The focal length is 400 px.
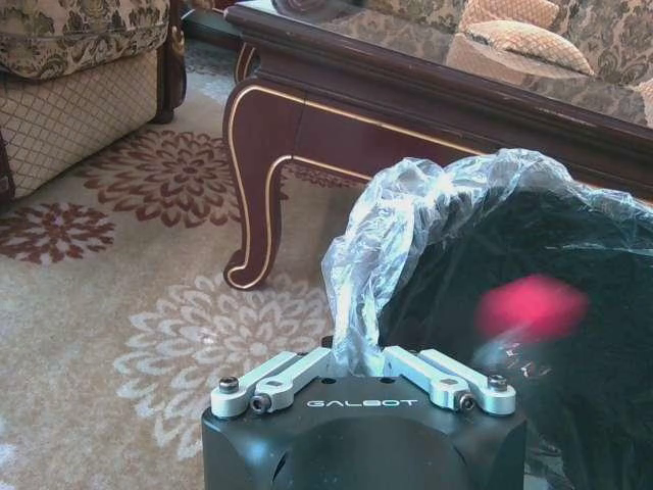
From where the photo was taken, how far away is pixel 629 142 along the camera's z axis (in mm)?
565

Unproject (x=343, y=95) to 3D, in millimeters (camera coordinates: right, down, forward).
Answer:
(23, -231, 597)

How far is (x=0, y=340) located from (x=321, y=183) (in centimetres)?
94.1

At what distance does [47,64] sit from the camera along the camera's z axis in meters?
0.728

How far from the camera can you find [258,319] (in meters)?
0.789

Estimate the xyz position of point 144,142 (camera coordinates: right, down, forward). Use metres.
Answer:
(-0.573, -0.337, 1.249)

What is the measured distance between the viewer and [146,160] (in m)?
1.168

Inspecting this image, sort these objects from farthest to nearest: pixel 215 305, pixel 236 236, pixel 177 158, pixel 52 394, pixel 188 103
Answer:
pixel 188 103 → pixel 177 158 → pixel 236 236 → pixel 215 305 → pixel 52 394

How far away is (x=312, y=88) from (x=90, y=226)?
605 millimetres

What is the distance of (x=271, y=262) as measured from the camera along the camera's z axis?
0.803 meters

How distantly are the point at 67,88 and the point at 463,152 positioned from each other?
83.2cm

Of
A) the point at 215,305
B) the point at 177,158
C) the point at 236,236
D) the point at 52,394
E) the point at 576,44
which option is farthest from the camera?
the point at 576,44

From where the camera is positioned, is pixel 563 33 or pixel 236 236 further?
pixel 563 33

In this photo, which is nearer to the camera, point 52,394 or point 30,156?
point 52,394

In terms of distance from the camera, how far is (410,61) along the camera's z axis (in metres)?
0.536

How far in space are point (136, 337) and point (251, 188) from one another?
32.3 cm

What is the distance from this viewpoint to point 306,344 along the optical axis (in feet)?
2.503

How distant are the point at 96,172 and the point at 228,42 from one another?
1812 millimetres

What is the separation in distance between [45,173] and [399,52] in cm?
79.6

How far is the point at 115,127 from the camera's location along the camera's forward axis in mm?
1099

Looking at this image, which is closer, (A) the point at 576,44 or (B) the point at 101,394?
(B) the point at 101,394

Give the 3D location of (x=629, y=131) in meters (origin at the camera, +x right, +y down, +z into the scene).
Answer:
(0.417, -0.165, 0.551)

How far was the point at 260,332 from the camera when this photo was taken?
2.498 feet
